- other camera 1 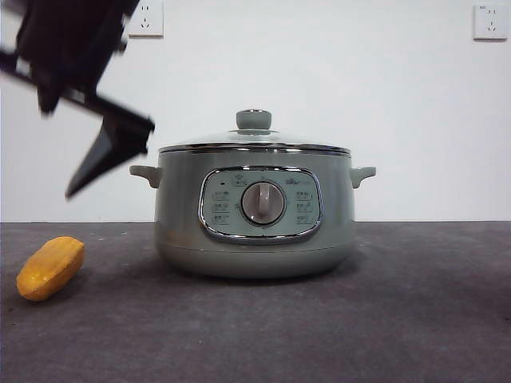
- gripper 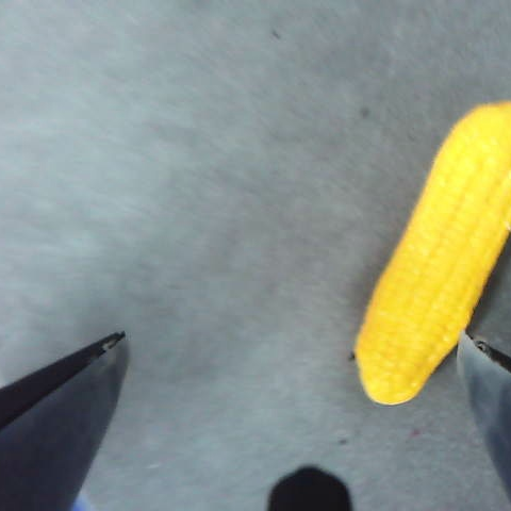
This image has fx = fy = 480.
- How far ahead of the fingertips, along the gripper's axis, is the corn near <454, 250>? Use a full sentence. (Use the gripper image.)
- Along the tool axis, the corn near <454, 250> sits beyond the tool tip by 58 mm.
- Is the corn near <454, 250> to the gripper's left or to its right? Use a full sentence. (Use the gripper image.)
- In the photo, the corn near <454, 250> is found to the right of the gripper.
